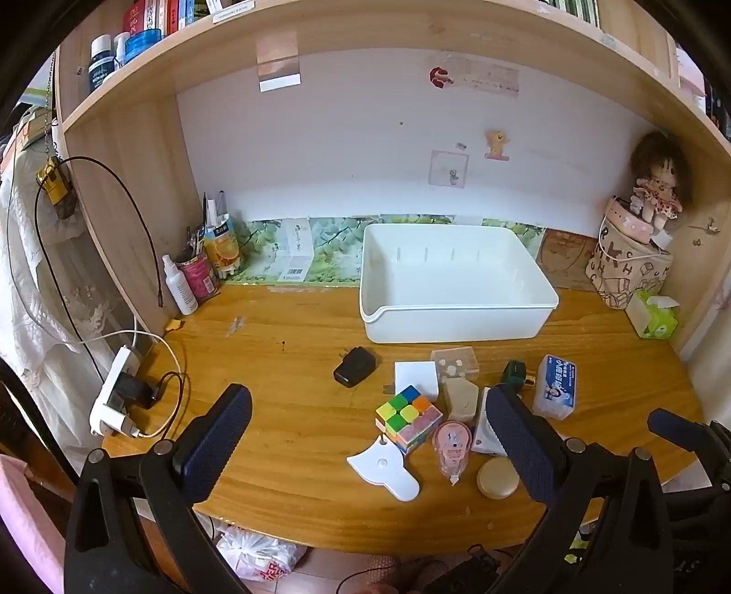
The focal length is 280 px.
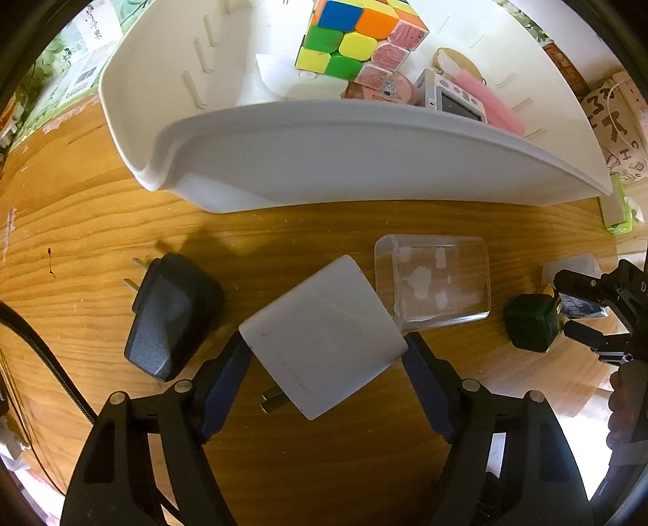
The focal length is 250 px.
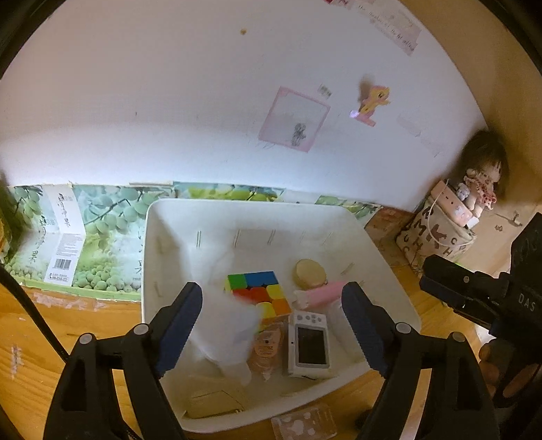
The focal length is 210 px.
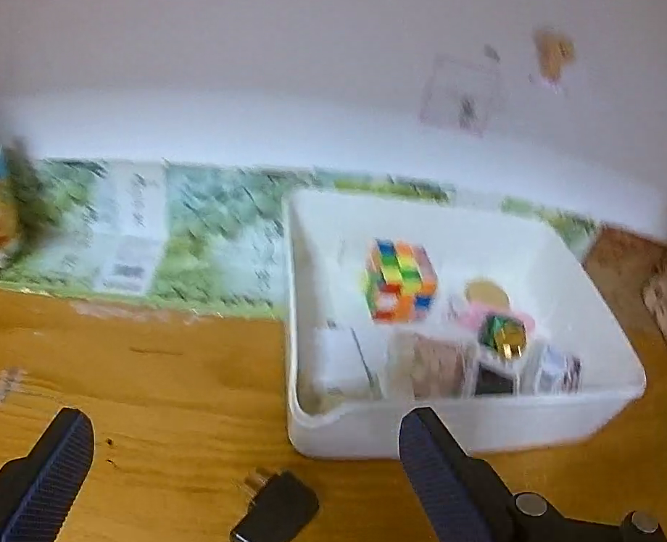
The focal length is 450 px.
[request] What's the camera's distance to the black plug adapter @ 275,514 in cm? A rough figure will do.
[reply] roughly 25 centimetres
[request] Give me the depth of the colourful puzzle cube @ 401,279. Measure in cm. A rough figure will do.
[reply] roughly 40 centimetres
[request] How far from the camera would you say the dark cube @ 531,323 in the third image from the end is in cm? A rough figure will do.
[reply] roughly 12 centimetres
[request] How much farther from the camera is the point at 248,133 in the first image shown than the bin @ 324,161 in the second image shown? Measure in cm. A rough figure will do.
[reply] 37 centimetres
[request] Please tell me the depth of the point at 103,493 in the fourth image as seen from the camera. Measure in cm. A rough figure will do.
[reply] roughly 25 centimetres
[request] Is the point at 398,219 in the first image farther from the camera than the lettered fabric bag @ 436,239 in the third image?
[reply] yes
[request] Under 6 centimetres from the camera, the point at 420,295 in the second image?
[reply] no
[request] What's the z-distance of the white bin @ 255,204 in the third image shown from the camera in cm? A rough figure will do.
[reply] roughly 29 centimetres
